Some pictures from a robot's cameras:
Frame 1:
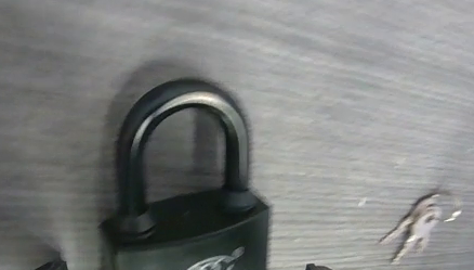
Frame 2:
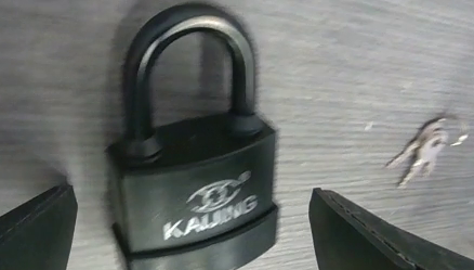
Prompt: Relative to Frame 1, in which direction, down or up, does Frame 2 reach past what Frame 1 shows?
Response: down

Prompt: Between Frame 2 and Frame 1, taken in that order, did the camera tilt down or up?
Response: up

